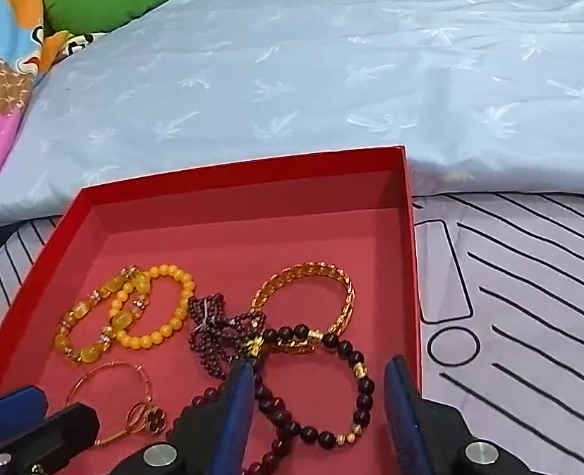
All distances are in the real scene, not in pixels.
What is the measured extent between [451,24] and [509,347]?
36.8 centimetres

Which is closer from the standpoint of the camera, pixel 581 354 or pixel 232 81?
pixel 581 354

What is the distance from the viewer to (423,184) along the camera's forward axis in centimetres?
26.8

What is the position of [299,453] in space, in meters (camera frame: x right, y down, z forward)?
(0.002, 0.098, 0.181)

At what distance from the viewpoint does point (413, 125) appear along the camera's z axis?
0.940 feet

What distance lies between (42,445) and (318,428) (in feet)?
0.400

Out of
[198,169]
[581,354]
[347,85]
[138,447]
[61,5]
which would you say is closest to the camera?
[581,354]

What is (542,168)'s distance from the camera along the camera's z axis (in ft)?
0.784

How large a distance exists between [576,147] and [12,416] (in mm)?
349

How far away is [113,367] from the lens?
24.2 cm

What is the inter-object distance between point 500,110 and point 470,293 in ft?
0.479

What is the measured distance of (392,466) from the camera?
0.547 feet

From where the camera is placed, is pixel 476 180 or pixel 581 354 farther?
pixel 476 180

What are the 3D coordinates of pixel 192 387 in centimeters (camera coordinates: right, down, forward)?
(-5.4, 8.0, 22.1)

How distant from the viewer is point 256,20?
1.777 ft

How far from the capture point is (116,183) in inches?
11.76

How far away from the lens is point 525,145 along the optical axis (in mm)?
249

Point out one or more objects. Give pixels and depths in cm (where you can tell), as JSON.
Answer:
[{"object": "tray", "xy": [245, 168], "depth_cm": 27.5}, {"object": "black bead bracelet", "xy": [363, 390]}]
